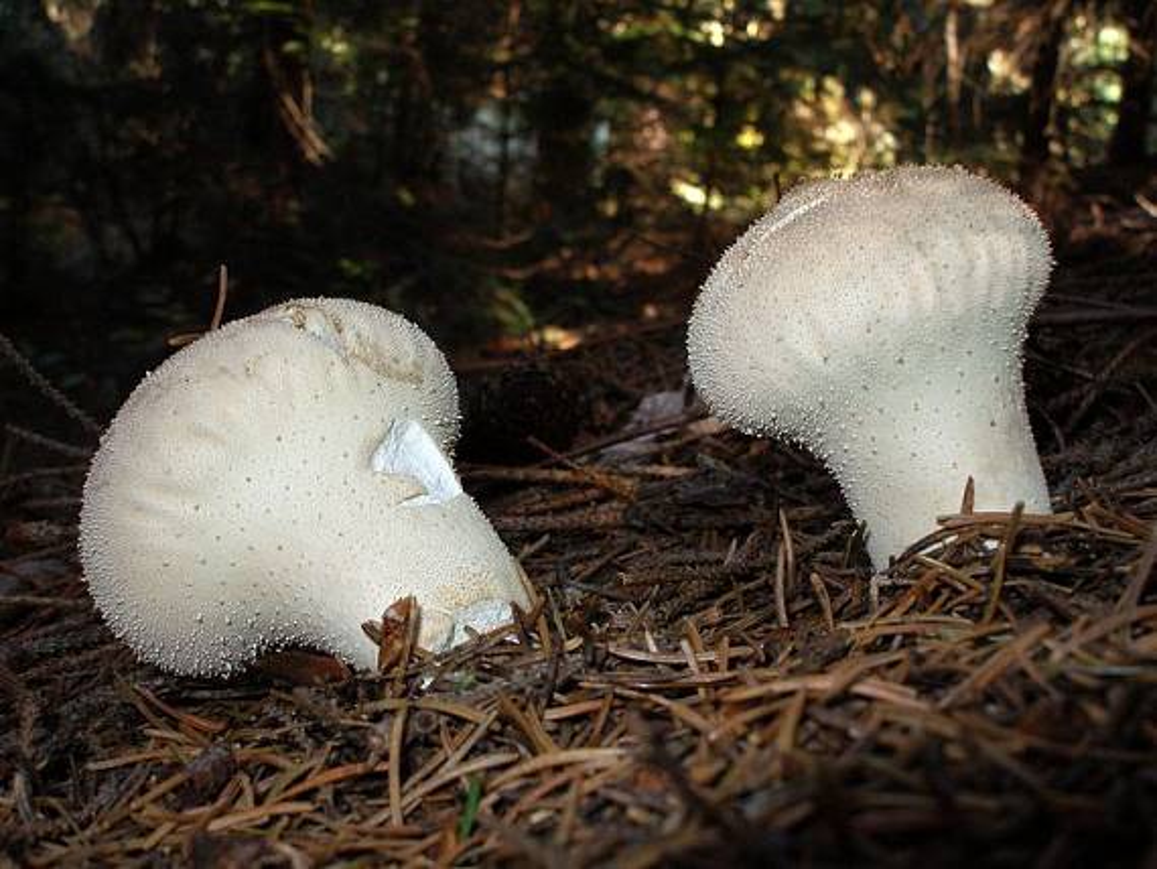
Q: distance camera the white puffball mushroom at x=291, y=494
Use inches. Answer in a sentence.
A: The range from the camera to the white puffball mushroom at x=291, y=494 is 8.6 in.
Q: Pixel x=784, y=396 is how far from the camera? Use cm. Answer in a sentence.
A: Measured from the camera, pixel x=784, y=396 is 22.2 cm away.
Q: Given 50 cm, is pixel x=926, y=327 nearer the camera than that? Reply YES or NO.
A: YES
